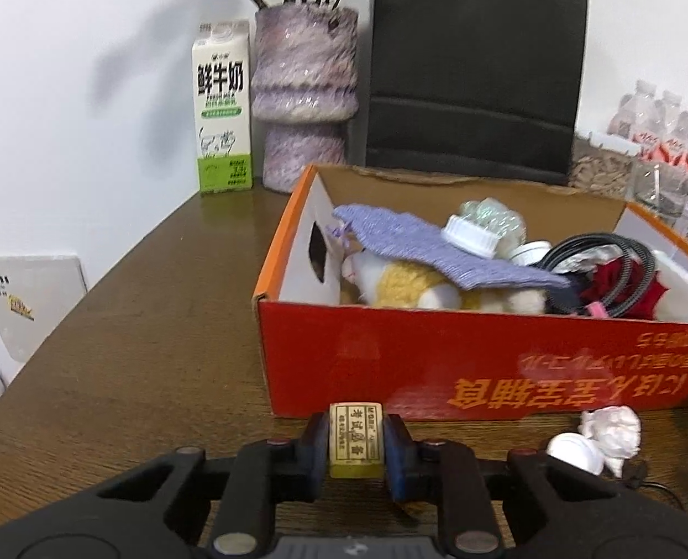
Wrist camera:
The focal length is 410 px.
What's the depth to the black paper bag seen at 472,68? [centimeters]
42.7 centimeters
What's the depth to the purple vase seen at 306,101? [centimeters]
45.0 centimeters
What's the depth to the small yellow block seen at 356,438? [centimeters]
12.6 centimeters
What's the depth to pixel 475,522? [centimeters]
6.0 centimeters
What's the depth to the milk carton seen at 223,112? [centimeters]
49.1 centimeters
What's the depth to the red cardboard box seen at 499,361? [centimeters]
17.4 centimeters
